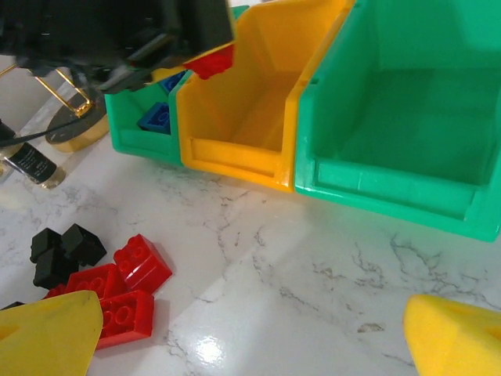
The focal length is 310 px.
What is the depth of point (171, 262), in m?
0.271
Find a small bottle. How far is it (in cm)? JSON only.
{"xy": [21, 157], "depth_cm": 38.4}
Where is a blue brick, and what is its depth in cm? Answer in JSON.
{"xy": [155, 121], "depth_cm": 34.3}
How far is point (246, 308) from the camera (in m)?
0.221
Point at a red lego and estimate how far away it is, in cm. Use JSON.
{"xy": [145, 272], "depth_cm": 25.4}
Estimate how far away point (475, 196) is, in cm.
15.8
